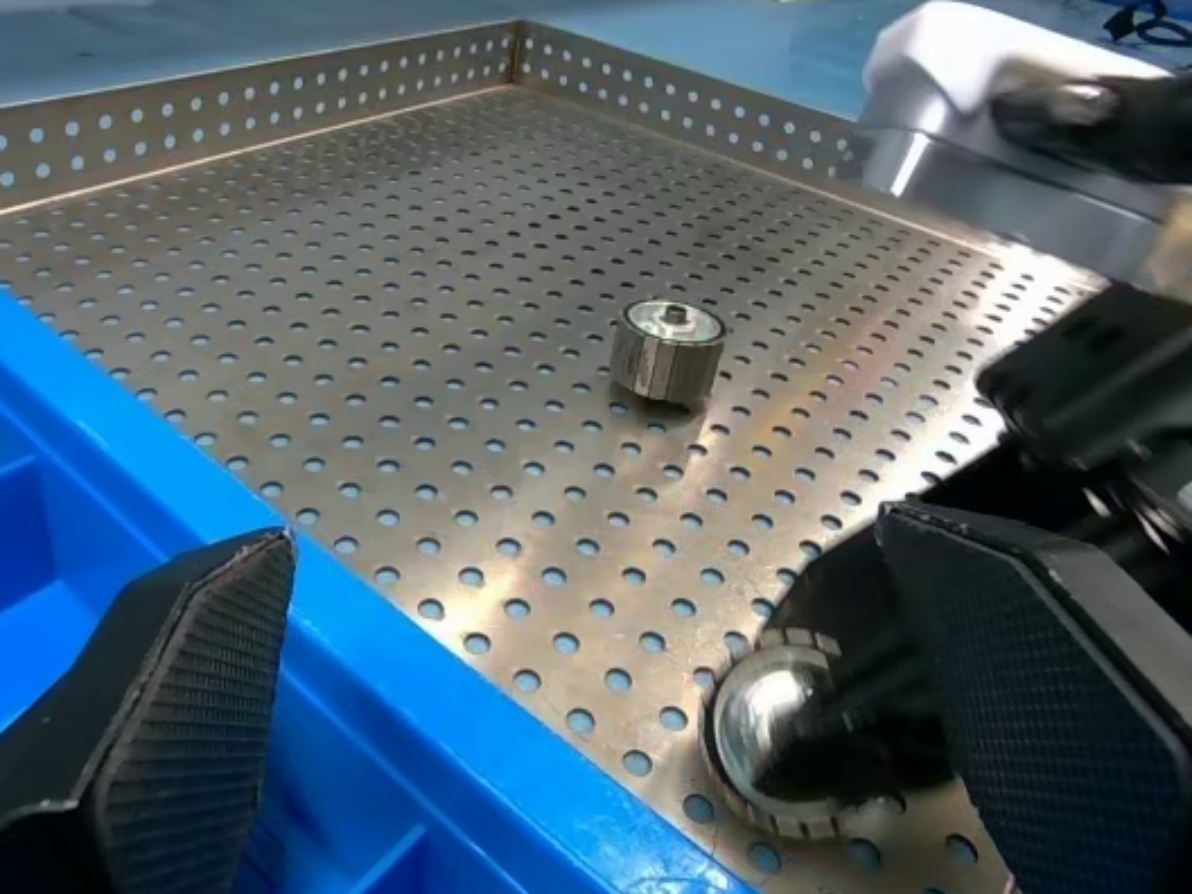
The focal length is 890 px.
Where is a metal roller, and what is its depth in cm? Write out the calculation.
Location: (669, 339)
Endpoints: (614, 338), (717, 364)
Size in the image = sqrt((717 - 614)**2 + (364 - 338)**2) = 106 px
Actual size ~ 3.6 cm
Distance = focal length * actual size / size in the image = 890 * 3.6 / 106 = 30.2 cm
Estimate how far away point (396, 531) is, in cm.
25.0
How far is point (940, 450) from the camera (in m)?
0.31
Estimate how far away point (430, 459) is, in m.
0.28
